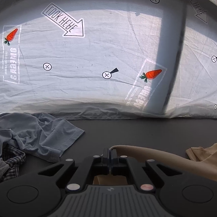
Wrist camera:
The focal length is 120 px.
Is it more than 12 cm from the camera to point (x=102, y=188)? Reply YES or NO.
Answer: NO
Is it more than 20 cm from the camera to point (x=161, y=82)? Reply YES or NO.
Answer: YES
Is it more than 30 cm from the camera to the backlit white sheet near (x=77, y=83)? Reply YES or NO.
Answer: YES
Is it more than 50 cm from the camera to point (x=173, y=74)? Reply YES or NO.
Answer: NO
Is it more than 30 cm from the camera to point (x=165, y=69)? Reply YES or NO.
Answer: YES
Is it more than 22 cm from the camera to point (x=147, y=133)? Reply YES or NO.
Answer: YES
